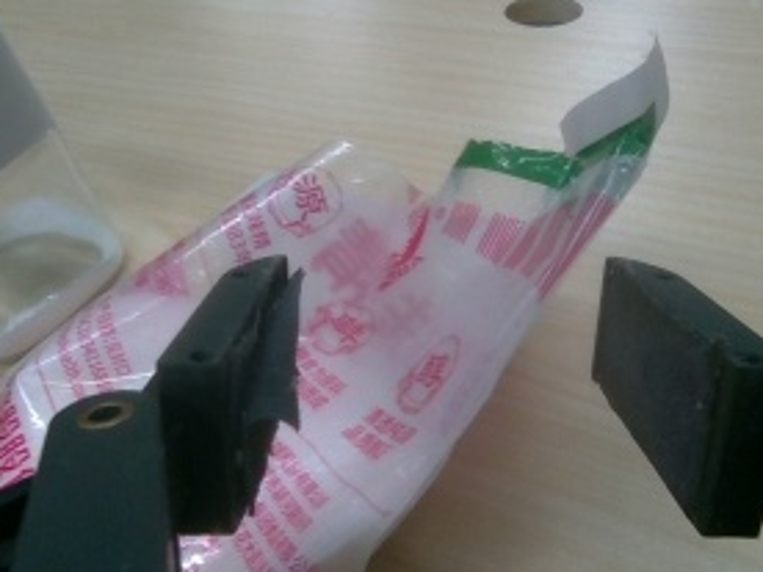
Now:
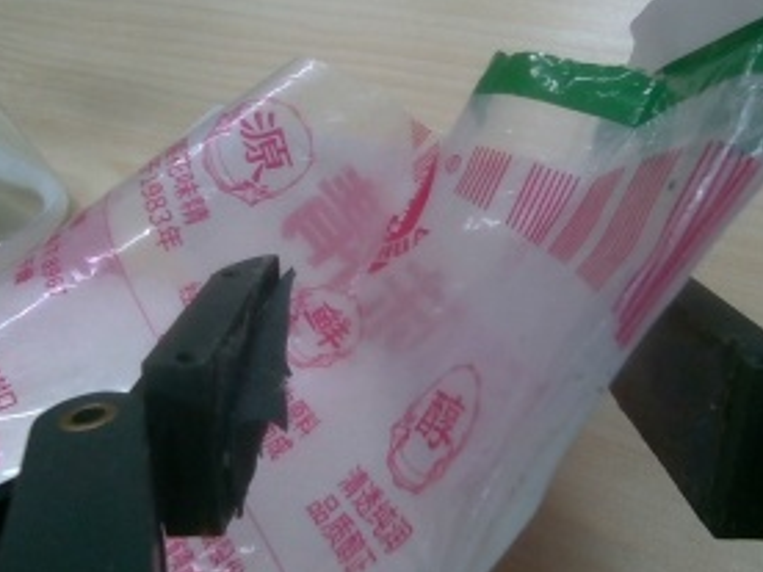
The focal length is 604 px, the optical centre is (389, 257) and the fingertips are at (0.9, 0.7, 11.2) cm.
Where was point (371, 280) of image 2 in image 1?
[380, 296]
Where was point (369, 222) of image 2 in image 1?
[374, 259]
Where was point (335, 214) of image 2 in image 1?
[350, 253]
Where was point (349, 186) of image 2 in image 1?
[360, 234]
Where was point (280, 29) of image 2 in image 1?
[292, 118]
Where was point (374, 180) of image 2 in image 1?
[378, 229]
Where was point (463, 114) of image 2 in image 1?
[446, 181]
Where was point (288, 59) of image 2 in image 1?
[324, 140]
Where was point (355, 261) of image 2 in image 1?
[365, 286]
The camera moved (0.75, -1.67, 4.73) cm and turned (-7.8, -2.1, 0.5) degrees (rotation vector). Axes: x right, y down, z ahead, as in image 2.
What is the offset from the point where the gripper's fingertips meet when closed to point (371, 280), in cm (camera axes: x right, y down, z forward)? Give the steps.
Same point in image 1: (380, 296)
Lens distortion: small
With the camera's turn undone = (380, 296) rotated by (7.8, 2.1, -0.5) degrees = (402, 214)
Parallax in y = 214 - 280 = -66 px
Pixels from centre = 214 - 257 = -43 px
Depth = (focal length × move down - pixels from centre × move ahead) / parallax = (604 × (-1.67) - (-43) × 4.73) / (-66) = (-1008.68 - (-203.39)) / (-66) = -805.29 / (-66) = 12.2 cm
Right of the camera = (x - centre x) × depth / focal length = (371 - 389) × 12.2 / 604 = -0.4 cm
Down from the camera = (y - centre y) × depth / focal length = (280 - 257) × 12.2 / 604 = 0.5 cm
Offset = (right, down, depth) - fingertips = (-0.4, 0.5, 12.2) - (0.9, 0.7, 11.2) = (-1.3, -0.2, 1.0) cm
Between the fingers? maybe
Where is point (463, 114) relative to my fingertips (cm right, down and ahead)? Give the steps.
Same point in image 1: (446, 181)
Lens distortion: small
With the camera's turn undone = (446, 181) rotated by (7.8, 2.1, -0.5) degrees = (469, 94)
Parallax in y = 94 - 114 = -20 px
Pixels from centre = 94 - 257 = -163 px
Depth = (focal length × move down - pixels from centre × move ahead) / parallax = (604 × (-1.67) - (-163) × 4.73) / (-20) = (-1008.68 - (-770.99)) / (-20) = -237.69 / (-20) = 11.9 cm
Right of the camera = (x - centre x) × depth / focal length = (463 - 389) × 11.9 / 604 = 1.5 cm
Down from the camera = (y - centre y) × depth / focal length = (114 - 257) × 11.9 / 604 = -2.8 cm
Offset = (right, down, depth) - fingertips = (1.5, -2.8, 11.9) - (0.9, 0.7, 11.2) = (0.6, -3.5, 0.7) cm
Between the fingers? no
